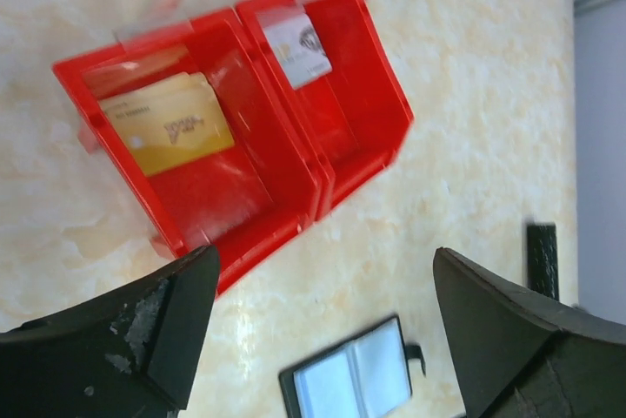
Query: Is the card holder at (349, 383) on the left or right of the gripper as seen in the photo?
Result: right
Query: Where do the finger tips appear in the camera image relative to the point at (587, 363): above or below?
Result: above
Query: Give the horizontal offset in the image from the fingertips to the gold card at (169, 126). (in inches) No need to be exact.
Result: 5 inches left
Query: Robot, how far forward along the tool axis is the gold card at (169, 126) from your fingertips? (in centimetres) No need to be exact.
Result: around 16 centimetres
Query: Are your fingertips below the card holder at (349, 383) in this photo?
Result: no
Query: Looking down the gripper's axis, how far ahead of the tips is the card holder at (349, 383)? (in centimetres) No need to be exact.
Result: around 3 centimetres
